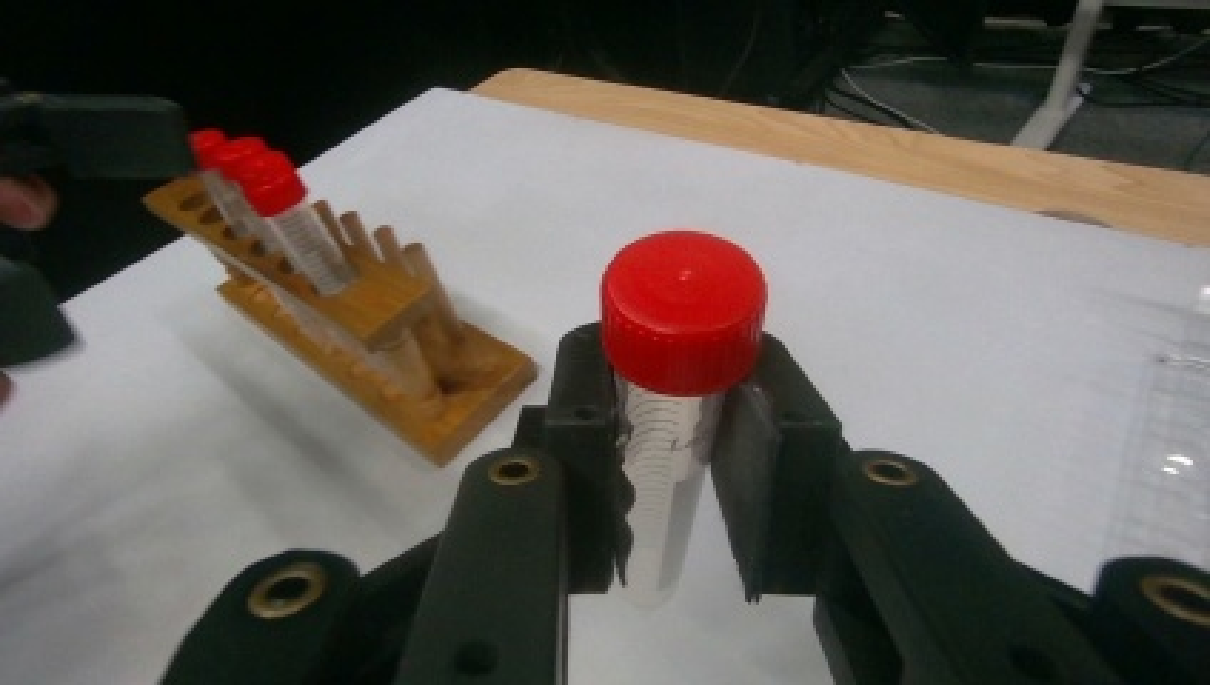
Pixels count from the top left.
Quick one: depth of the red cap @ 683,283? Report lengths in millimeters. Roughly is fine.
=> 70 mm.
Width of the red cap @ 683,283 greater than 41 mm? Write 1 for yes and 0 for no.
=> 0
